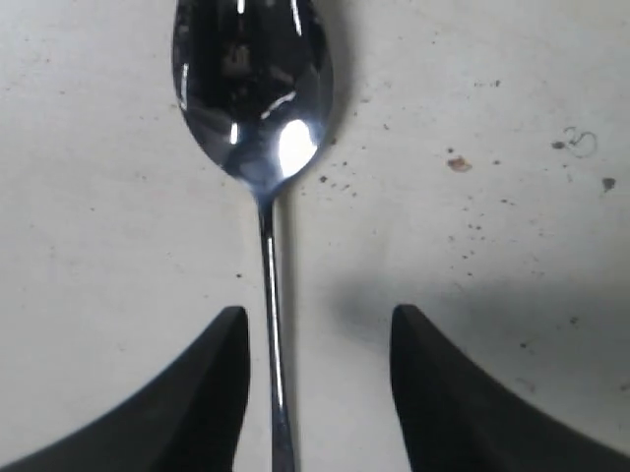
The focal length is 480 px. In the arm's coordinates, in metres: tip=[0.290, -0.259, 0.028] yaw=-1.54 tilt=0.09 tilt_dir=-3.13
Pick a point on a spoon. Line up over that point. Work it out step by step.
Spoon: at (252, 68)
Going straight down, the gripper lands at: (319, 271)
Gap right in the image ≈ -0.016 m
Gap up in the image ≈ 0.063 m
Image right, in the arm's axes = (cos(yaw), sin(yaw)) = (cos(-1.54), sin(-1.54)) = (0.031, -1.000)
Image up, in the arm's axes = (-sin(yaw), cos(yaw)) = (1.000, 0.031)
Move = gap right * image right + gap up * image up = -0.016 * (0.031, -1.000) + 0.063 * (1.000, 0.031) = (0.063, 0.018) m
Target = tip + move = (0.290, -0.259) + (0.063, 0.018) = (0.353, -0.241) m
Length of the move = sqrt(0.063^2 + 0.018^2) = 0.066 m
Already lined up (within 0.02 m)? 0.066 >= 0.02, so no
